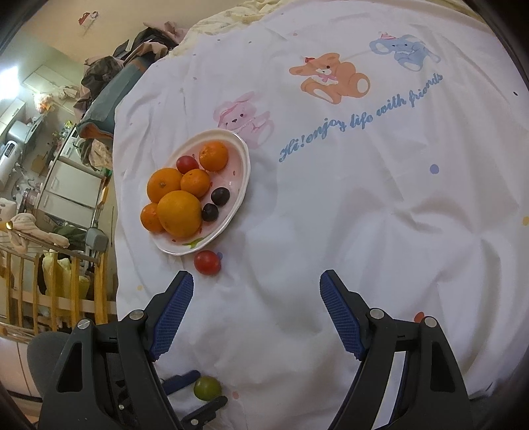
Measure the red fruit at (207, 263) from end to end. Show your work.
Real size ≈ 2.9 cm
Edges: (207, 250), (207, 275)
Apparent size = 275 - 250 = 25 px
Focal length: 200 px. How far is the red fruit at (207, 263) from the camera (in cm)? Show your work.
Depth = focal length * real size / apparent size = 200 * 2.9 / 25 = 23.2 cm
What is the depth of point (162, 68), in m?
0.516
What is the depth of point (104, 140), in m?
0.439
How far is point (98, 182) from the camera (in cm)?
206.8
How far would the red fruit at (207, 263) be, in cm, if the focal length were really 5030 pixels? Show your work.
Depth = focal length * real size / apparent size = 5030 * 2.9 / 25 = 583.5 cm
